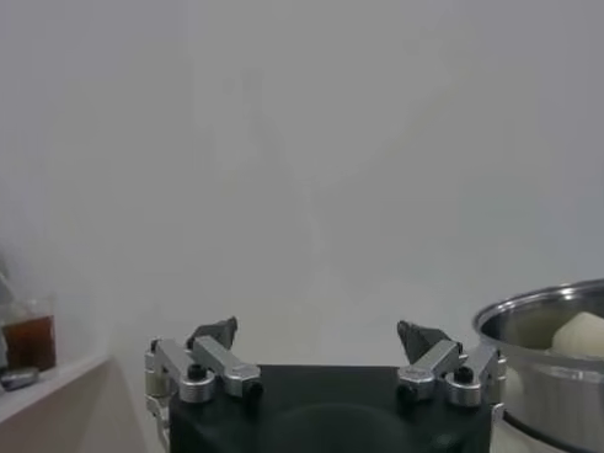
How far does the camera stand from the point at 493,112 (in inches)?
27.32

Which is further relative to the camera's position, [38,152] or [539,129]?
[38,152]

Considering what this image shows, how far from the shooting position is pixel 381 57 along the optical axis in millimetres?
707

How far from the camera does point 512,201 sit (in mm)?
692

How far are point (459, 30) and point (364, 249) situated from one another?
1.353 ft

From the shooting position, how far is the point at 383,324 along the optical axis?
2.351 ft

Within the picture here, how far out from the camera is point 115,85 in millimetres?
748

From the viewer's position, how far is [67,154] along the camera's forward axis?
76.3cm

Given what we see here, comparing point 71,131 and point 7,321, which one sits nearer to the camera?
point 7,321

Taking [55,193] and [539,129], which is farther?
[55,193]

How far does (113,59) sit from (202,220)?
340 mm

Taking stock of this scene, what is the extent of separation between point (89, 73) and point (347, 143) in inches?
19.60

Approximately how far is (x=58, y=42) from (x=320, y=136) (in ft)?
1.712

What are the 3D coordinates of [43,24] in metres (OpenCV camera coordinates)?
(-0.482, -0.377, 0.750)

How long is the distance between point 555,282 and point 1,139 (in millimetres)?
1047

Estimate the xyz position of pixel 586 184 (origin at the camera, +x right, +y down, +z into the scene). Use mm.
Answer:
(483, -72, 681)

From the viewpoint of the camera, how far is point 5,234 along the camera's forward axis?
78.0 cm

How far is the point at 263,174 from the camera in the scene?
2.400 ft

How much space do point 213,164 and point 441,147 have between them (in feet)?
1.331

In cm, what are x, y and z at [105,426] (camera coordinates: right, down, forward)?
(-38.0, 38.5, 77.4)

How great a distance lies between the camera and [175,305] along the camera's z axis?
75.3 centimetres
